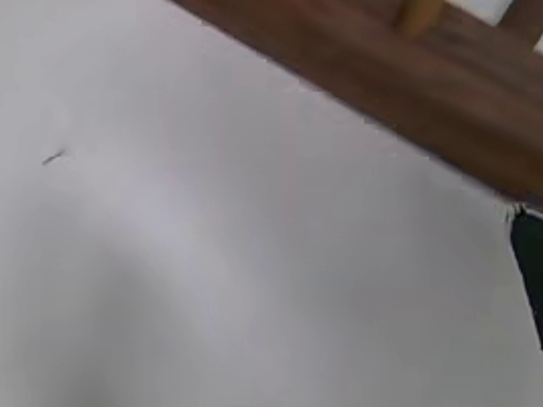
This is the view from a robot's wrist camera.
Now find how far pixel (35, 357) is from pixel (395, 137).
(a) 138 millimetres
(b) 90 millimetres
(b)
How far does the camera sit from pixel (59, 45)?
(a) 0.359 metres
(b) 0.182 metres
(b)
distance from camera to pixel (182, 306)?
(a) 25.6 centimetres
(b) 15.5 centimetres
(b)
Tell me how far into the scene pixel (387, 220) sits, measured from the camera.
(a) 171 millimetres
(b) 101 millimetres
(a)
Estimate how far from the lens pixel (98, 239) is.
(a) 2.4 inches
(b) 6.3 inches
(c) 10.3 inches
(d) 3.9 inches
(b)
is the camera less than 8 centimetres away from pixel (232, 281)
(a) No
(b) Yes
(a)
